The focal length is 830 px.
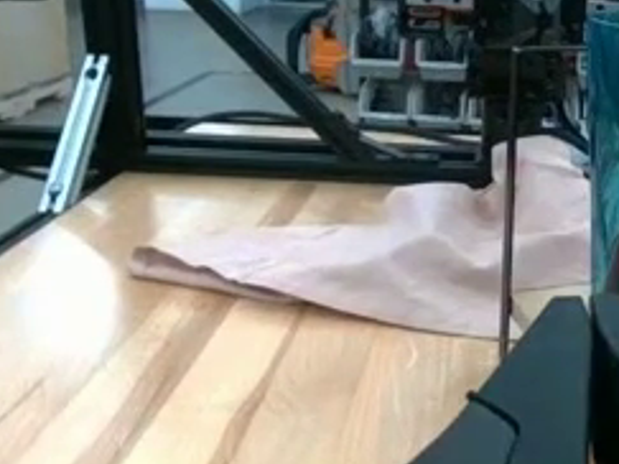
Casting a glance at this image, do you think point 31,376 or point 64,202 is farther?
point 64,202

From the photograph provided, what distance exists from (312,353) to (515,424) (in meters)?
0.422

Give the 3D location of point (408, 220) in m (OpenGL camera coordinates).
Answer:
(0.074, 0.008, -0.608)

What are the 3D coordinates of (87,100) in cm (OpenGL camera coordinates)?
(-18.1, 11.2, -75.4)

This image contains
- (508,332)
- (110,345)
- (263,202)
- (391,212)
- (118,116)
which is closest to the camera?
(508,332)

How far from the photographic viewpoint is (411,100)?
2.318 metres

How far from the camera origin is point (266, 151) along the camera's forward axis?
2.618 feet

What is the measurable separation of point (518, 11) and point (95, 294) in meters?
0.328

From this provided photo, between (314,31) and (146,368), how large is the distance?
4170 millimetres

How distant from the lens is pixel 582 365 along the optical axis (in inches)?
3.07

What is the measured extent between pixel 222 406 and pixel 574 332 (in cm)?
36.7

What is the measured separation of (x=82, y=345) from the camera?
509 mm

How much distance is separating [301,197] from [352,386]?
30.7cm

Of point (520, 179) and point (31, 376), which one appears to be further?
point (520, 179)

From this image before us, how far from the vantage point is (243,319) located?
52.7 centimetres

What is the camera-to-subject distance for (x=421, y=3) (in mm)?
2248

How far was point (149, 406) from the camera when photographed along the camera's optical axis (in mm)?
445

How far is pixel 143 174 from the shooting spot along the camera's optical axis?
804 millimetres

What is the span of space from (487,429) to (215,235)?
59.4cm

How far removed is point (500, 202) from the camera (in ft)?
2.099

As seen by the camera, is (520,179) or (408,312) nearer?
(408,312)

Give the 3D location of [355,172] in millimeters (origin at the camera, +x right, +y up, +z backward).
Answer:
(44, 55, -762)

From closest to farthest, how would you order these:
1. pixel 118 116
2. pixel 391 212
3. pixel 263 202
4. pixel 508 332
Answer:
pixel 508 332 < pixel 391 212 < pixel 263 202 < pixel 118 116
